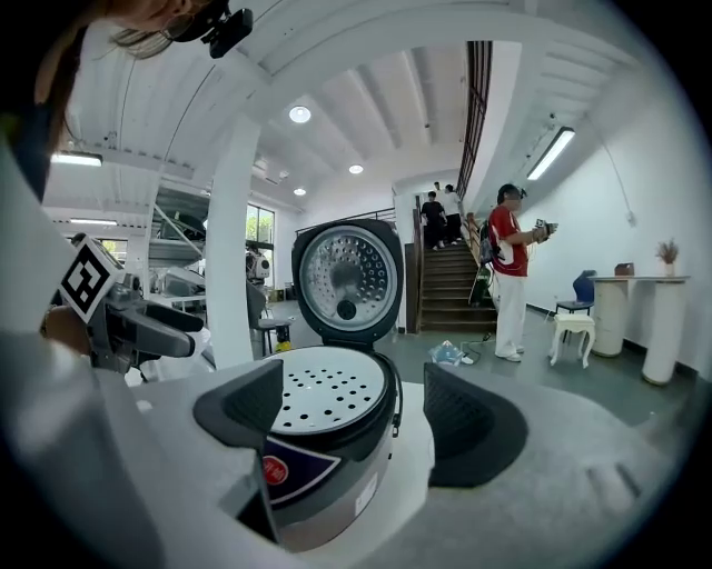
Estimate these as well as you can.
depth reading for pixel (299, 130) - 371 centimeters
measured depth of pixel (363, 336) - 36 centimeters
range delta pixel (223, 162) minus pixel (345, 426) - 84 centimeters
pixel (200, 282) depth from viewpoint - 107 centimeters
